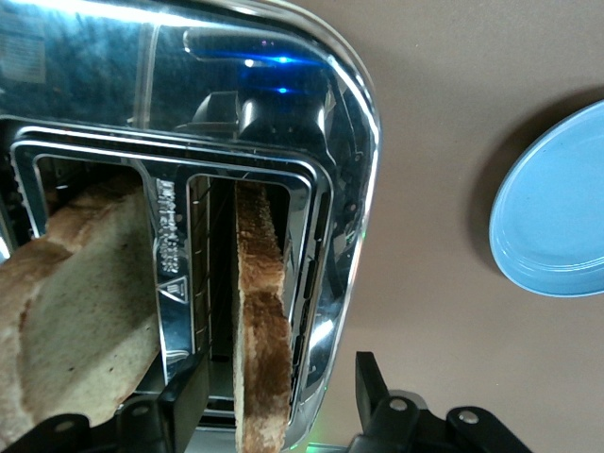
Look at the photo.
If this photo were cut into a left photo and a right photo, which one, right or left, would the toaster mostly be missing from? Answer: Right
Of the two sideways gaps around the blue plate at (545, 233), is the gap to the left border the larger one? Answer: Yes
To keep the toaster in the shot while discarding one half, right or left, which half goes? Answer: Right
